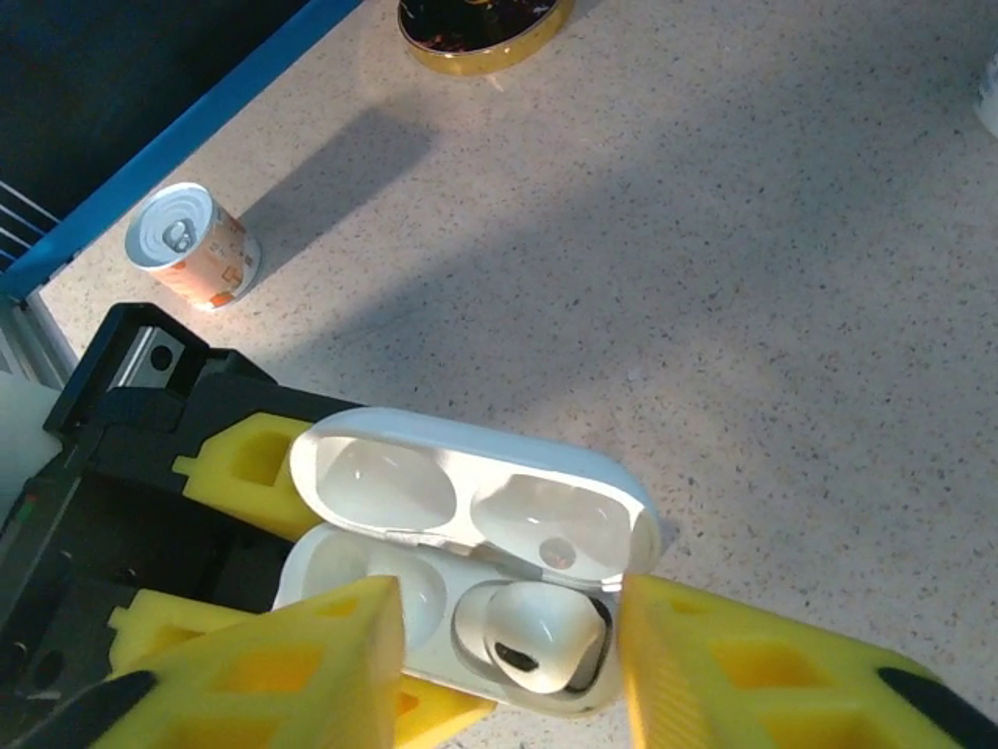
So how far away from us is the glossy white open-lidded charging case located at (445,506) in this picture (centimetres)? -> roughly 9.6 centimetres
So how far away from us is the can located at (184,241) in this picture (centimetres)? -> roughly 43.7 centimetres
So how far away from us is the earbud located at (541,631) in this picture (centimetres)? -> roughly 8.9 centimetres
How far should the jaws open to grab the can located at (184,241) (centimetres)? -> roughly 9.7 centimetres
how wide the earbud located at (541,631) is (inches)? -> roughly 0.6 inches
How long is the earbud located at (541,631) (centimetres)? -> roughly 2.3 centimetres
